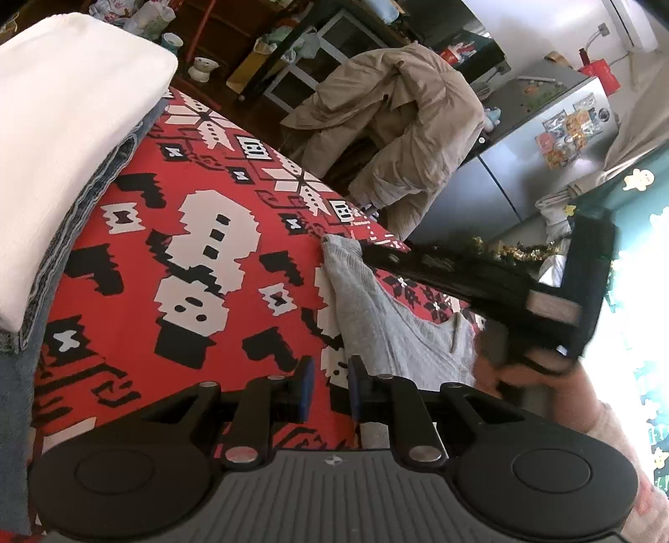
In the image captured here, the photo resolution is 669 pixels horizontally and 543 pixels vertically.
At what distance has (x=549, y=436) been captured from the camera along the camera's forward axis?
0.190 feet

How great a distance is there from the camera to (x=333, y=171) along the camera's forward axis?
3.805 ft

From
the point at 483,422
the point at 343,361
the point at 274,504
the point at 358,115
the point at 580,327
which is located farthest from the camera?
the point at 358,115

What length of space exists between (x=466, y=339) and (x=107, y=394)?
437mm

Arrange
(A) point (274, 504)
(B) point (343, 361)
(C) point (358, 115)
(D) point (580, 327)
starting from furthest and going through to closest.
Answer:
(C) point (358, 115) → (B) point (343, 361) → (D) point (580, 327) → (A) point (274, 504)

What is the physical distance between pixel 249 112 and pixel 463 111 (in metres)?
0.999

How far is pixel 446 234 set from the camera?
1637mm

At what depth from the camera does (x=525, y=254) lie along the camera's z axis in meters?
1.311

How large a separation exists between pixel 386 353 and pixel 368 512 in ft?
0.740

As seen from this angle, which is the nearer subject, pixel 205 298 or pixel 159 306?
pixel 159 306

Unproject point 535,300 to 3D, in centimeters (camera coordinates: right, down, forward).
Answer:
(12.4, 0.5, 16.2)

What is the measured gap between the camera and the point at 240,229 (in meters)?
0.238

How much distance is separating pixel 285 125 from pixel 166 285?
1.038 metres

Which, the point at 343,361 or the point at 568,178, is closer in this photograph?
the point at 343,361

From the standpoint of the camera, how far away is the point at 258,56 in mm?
1103

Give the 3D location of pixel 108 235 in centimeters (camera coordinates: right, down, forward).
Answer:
(-14.1, -3.5, 15.5)

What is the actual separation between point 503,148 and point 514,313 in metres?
1.417

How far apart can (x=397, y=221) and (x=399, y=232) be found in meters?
0.039

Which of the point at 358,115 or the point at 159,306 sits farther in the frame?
the point at 358,115

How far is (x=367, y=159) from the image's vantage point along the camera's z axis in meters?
1.090

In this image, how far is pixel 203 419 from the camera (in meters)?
0.074

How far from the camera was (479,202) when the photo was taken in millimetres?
1446

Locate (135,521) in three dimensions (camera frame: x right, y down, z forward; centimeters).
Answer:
(-3.5, 4.1, 3.5)
